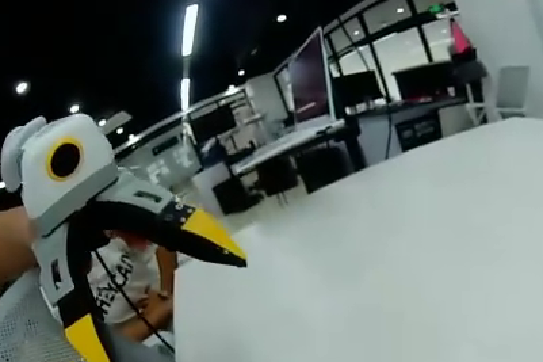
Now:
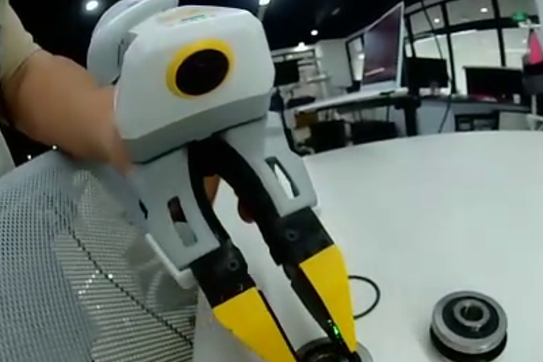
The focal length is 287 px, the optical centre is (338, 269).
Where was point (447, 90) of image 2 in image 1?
[381, 100]
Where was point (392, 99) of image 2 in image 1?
[329, 135]
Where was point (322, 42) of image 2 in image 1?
[251, 81]
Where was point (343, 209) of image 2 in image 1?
[304, 295]
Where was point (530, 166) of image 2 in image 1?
[489, 176]
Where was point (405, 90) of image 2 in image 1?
[341, 122]
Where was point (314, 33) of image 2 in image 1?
[241, 73]
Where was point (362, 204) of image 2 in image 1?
[323, 282]
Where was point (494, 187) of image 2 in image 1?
[461, 220]
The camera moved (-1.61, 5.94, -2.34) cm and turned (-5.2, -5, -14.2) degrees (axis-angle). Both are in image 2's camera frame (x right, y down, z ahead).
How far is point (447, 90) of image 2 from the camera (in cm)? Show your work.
In image 1: (381, 100)
Lens distortion: too large to triangulate
Depth ≈ 220.3 cm
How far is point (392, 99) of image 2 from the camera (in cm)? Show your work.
In image 1: (329, 135)
Lens distortion: too large to triangulate
Depth ≈ 60.6 cm
